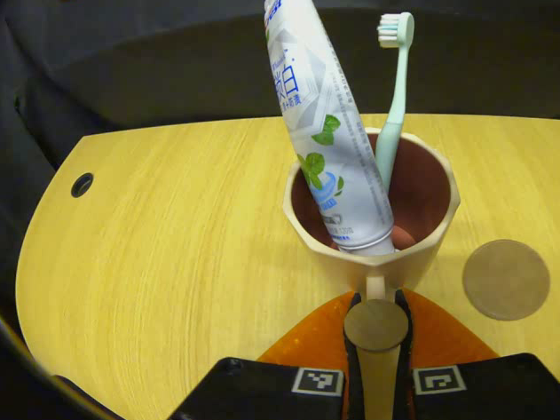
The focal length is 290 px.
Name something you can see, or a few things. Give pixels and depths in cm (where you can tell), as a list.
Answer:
- coaster [506, 279]: 18.2 cm
- toothbrush [394, 95]
- cup [427, 194]
- toothpaste [325, 117]: 10.1 cm
- desk [170, 250]: 29.1 cm

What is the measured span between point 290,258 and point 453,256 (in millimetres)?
147

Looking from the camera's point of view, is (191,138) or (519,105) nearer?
(519,105)

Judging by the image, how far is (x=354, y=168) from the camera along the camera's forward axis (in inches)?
4.22

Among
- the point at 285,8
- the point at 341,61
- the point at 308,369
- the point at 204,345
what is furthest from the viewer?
the point at 341,61

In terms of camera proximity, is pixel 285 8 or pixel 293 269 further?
pixel 293 269

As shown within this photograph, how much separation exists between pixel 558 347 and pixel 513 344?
52 millimetres

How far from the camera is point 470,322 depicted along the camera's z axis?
175 millimetres

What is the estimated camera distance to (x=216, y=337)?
227mm

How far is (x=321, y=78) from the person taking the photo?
0.097 meters

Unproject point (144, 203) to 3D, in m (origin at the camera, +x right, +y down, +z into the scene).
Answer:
(-0.184, -0.002, 0.342)

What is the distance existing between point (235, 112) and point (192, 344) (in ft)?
1.048

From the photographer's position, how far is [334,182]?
110 mm

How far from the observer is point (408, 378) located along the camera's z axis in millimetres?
62

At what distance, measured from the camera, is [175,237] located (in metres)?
0.299

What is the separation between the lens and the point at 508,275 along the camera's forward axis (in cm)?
18.2

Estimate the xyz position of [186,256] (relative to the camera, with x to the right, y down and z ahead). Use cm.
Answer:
(-10.1, 5.6, 28.2)

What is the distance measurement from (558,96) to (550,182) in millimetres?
163
